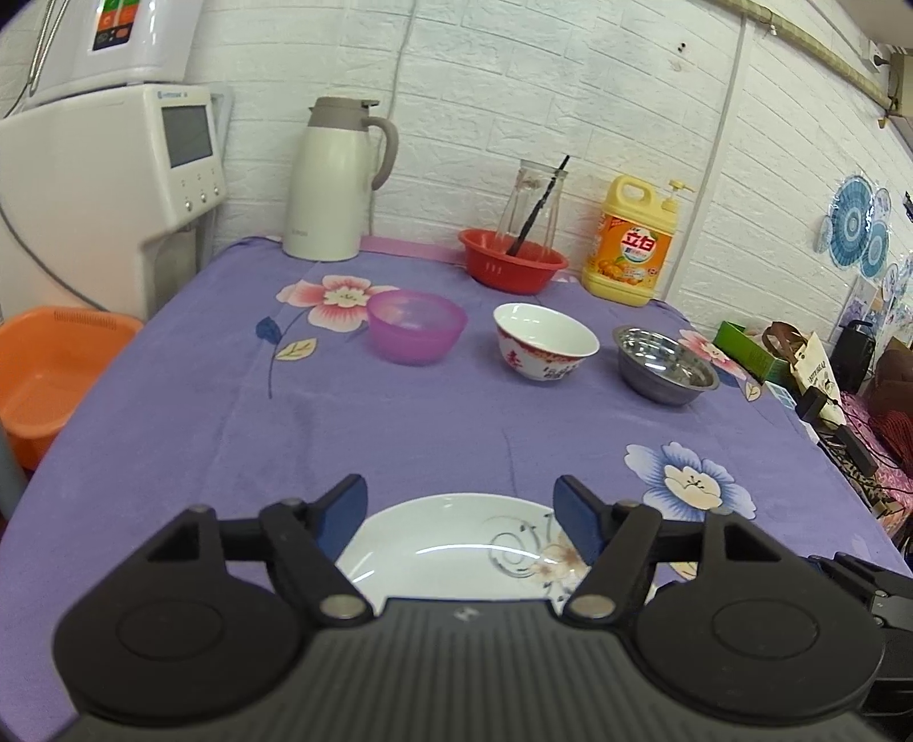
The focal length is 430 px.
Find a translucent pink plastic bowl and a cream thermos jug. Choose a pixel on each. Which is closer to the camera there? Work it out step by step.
Translucent pink plastic bowl: at (407, 331), depth ≈ 37.3 cm
Cream thermos jug: at (331, 186), depth ≈ 55.0 cm
Depths: 37.3 < 55.0
Closer to the camera: translucent pink plastic bowl
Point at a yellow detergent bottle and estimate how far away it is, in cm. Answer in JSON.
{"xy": [622, 266], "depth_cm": 72.4}
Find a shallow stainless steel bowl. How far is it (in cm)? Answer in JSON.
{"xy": [657, 354], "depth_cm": 50.5}
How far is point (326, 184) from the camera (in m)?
0.55
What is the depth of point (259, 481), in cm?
24.4
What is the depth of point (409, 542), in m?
0.21
